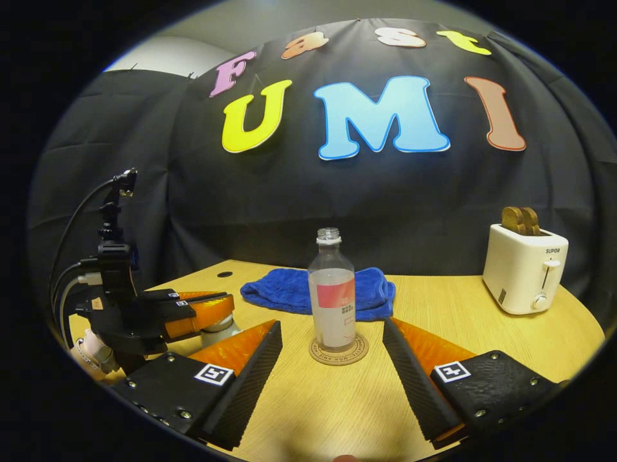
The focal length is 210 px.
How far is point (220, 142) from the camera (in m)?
0.672
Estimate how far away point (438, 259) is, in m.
0.523
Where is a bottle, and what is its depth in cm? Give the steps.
Location: (330, 268)
Endpoints: (309, 290), (354, 289)
Span in the image = sqrt((354 - 309)^2 + (290 - 289)^2) = 45 px
Real span: about 5.6 cm
Depth = focal length * real span / span in the image = 210 * 5.6 / 45 = 26.1 cm
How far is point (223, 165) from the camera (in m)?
0.714
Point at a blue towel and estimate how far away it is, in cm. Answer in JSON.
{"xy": [279, 290], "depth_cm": 46.1}
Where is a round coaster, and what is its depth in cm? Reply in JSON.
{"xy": [336, 358], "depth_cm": 25.4}
